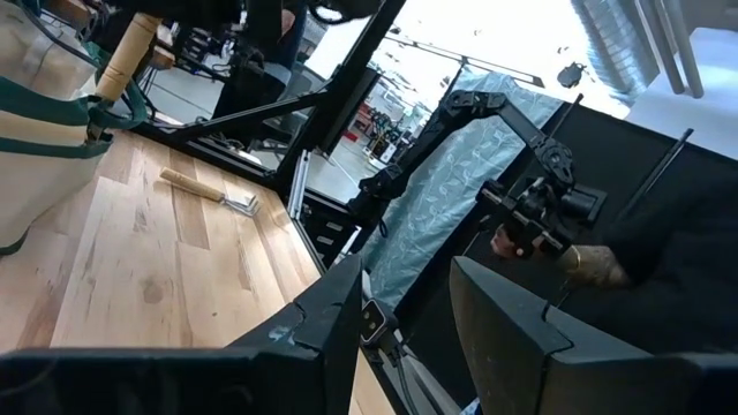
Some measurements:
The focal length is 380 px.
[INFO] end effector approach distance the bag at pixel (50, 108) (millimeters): 175
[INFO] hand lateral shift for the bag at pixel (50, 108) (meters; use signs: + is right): -0.24
